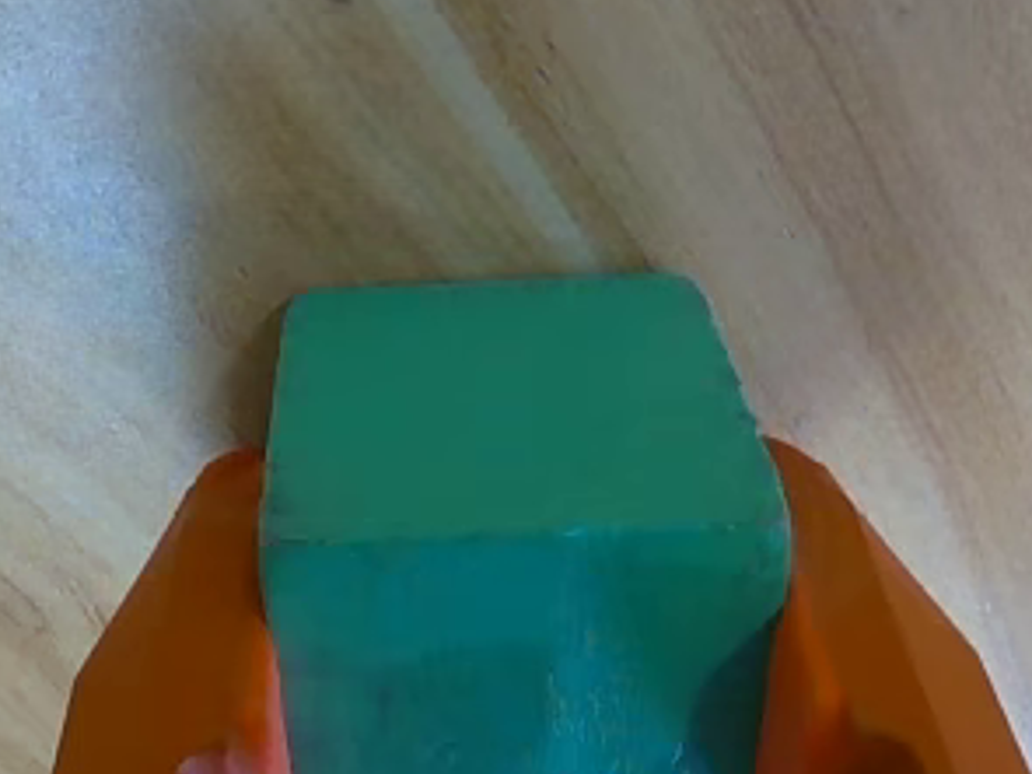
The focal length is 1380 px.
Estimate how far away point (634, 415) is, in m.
0.117
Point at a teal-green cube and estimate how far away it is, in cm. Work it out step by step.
Location: (526, 502)
Opposite edges: (263, 571), (787, 554)
Size in pixels = sqrt((787 - 263)^2 + (571 - 554)^2) = 524 px
True size ≈ 4.1 cm
Distance from the camera = focal length * true size / size in pixels = 1380 * 4.1 / 524 = 10.8 cm
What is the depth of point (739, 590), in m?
0.109
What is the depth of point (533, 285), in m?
0.135
